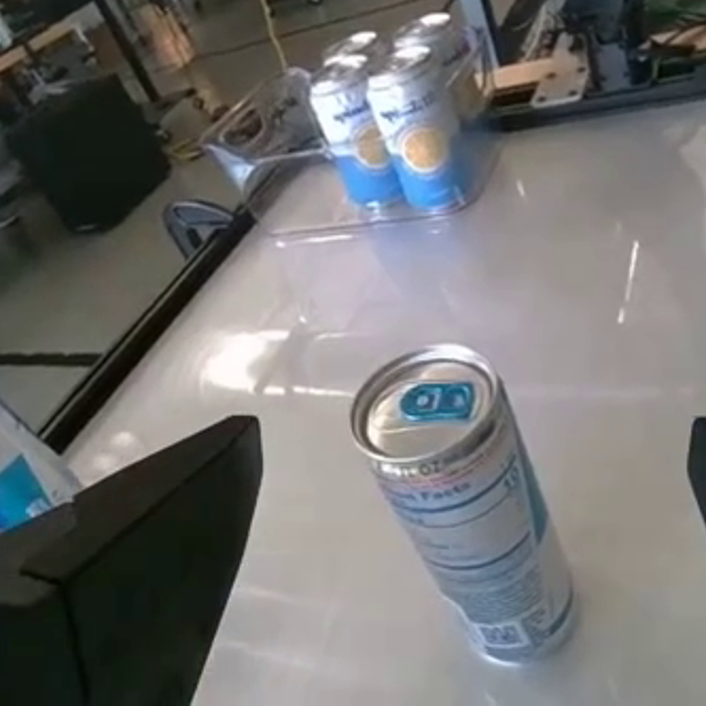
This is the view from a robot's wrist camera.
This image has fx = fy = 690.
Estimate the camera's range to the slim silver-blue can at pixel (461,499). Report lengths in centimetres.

21.9cm.

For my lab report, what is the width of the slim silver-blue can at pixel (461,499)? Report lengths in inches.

1.9in.

